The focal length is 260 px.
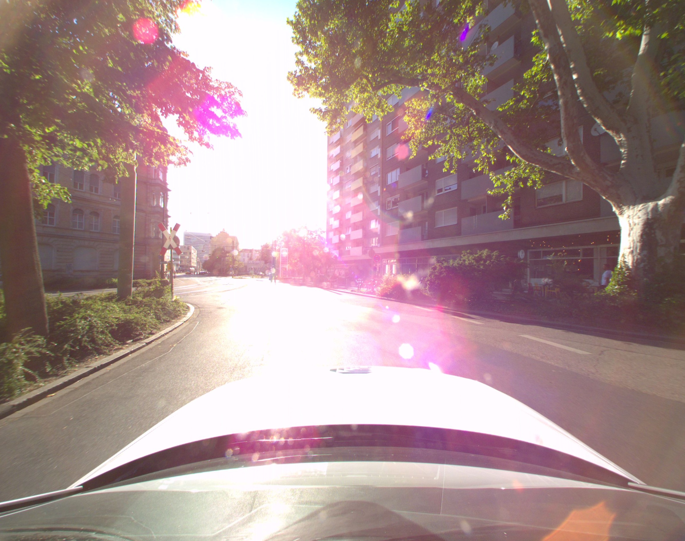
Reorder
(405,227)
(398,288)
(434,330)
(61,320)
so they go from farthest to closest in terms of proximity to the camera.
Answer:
1. (405,227)
2. (398,288)
3. (434,330)
4. (61,320)

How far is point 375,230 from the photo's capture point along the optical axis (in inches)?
1529

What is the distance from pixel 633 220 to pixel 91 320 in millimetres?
12980

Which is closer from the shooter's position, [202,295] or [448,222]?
[202,295]

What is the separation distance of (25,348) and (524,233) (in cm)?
1895

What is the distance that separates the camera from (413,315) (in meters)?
9.11

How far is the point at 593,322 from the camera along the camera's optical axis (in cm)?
720

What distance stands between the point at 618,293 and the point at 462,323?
417 cm

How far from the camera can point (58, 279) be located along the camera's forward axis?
26.1 meters

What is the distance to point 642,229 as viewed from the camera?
6787 millimetres

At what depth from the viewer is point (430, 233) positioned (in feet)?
75.1

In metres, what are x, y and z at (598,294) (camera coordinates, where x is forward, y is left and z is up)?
(7.29, -7.16, -0.72)

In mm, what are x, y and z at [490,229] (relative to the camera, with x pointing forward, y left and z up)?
(17446, -9756, 2672)

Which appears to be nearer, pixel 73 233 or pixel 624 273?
pixel 624 273

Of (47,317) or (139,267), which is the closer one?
(47,317)

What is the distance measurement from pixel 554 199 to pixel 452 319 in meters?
16.4

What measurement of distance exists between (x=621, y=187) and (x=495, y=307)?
496 centimetres

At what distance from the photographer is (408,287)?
50.0 feet

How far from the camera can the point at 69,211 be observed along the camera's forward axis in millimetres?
27007

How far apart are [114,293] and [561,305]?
50.5 ft

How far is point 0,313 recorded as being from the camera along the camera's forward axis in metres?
3.83

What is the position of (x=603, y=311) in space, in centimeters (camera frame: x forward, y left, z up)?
(709, -708, -116)

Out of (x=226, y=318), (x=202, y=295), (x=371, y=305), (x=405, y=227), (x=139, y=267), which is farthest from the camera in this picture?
(x=139, y=267)
